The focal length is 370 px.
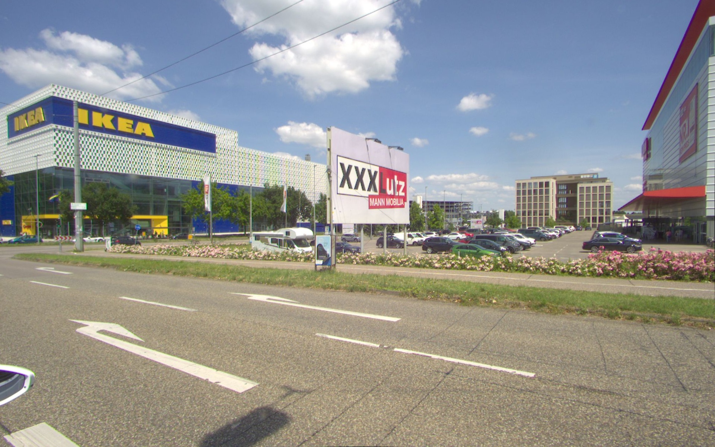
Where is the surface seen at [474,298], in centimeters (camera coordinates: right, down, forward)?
(247, 138, 772)

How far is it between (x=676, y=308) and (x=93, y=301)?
11.4m

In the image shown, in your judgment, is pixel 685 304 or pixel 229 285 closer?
pixel 685 304

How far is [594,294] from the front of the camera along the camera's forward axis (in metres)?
7.58

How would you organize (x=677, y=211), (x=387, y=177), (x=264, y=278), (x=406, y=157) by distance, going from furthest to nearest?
(x=677, y=211) > (x=406, y=157) > (x=387, y=177) > (x=264, y=278)

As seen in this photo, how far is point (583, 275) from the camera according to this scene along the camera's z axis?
11.0 meters

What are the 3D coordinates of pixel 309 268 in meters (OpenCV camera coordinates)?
(-1.72, 1.31, 12.97)

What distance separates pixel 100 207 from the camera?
6861cm

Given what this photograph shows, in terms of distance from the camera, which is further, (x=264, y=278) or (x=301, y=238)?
(x=301, y=238)

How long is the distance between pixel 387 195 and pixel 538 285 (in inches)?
486

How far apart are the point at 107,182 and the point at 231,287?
79.3 m

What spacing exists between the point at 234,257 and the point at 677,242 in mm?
57111

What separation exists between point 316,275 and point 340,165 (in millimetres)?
7635

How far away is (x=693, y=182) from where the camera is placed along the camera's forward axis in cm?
4772

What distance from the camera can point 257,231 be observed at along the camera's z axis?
37.3m

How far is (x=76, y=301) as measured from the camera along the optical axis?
801cm

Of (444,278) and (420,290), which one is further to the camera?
(444,278)

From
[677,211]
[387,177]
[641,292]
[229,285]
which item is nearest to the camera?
[641,292]

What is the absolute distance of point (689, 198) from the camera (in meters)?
43.9

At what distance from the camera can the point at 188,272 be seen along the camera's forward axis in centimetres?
1313

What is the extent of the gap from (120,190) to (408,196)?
75.4m

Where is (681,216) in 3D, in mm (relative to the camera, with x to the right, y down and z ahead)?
(47903, -1985, 54140)

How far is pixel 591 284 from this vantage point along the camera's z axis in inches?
370
